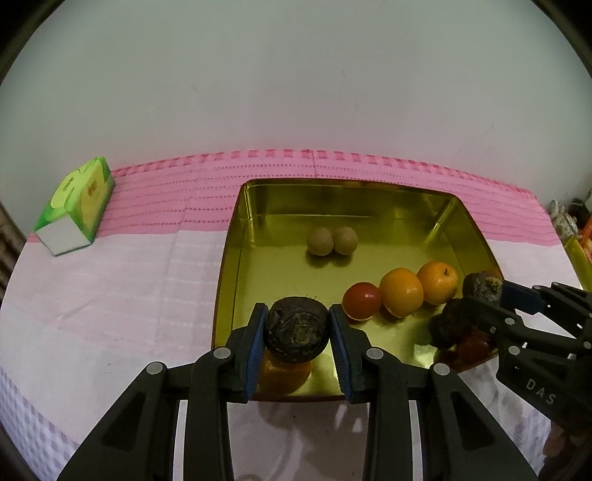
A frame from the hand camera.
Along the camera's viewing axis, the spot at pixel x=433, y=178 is 30.0 cm out.
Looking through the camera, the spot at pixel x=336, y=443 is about 11.3 cm away.
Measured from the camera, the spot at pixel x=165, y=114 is 24.6 cm away.
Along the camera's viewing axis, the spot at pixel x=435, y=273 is 16.3 cm out.
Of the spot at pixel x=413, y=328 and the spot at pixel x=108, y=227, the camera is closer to the spot at pixel x=413, y=328.
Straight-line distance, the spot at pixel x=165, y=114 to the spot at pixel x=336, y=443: 41.9 cm.
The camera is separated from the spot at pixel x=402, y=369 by 6.6 cm.
